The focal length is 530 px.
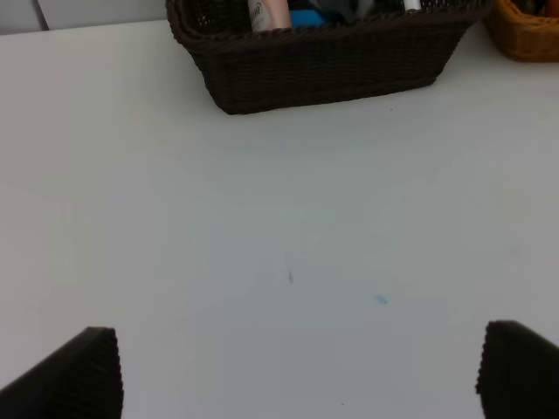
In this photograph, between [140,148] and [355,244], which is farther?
[140,148]

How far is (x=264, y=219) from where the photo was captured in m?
0.468

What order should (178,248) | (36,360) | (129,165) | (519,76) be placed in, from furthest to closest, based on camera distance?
(519,76)
(129,165)
(178,248)
(36,360)

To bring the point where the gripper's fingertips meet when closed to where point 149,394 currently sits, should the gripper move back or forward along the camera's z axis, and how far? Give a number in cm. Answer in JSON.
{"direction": "forward", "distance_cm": 25.4}

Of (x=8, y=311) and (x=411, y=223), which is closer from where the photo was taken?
(x=8, y=311)

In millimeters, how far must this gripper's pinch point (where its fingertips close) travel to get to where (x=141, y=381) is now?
291

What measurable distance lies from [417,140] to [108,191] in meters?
0.299

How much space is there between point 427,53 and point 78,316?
1.306 feet

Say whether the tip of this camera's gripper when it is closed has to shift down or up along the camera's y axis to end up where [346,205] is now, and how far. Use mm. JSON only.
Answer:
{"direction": "up", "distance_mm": 37}

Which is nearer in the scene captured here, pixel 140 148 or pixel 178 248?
pixel 178 248

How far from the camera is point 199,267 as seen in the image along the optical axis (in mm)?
438

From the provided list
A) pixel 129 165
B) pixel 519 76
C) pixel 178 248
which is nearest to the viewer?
pixel 178 248

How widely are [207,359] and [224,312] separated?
3.9cm

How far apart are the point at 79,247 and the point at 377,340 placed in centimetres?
25.7

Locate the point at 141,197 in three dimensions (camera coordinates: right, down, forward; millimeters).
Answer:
(-129, -14, 480)

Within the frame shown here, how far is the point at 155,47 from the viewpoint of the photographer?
60.7cm

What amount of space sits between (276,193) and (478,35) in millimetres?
335

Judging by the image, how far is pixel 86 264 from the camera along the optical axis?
17.25 inches

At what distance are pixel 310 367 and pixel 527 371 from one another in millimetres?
305

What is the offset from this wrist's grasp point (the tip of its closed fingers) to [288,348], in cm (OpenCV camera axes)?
(0.0, 7.2, 27.5)

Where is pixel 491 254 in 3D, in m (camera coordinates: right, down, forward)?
(0.175, 0.035, 0.451)

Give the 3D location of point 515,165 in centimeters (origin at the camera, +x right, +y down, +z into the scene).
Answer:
(22.2, -4.6, 51.2)

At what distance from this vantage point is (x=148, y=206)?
1.557 ft

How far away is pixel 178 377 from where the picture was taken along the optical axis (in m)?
0.385

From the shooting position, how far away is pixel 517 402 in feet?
0.324

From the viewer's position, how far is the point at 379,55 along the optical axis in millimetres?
510

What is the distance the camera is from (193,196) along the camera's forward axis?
18.98 inches
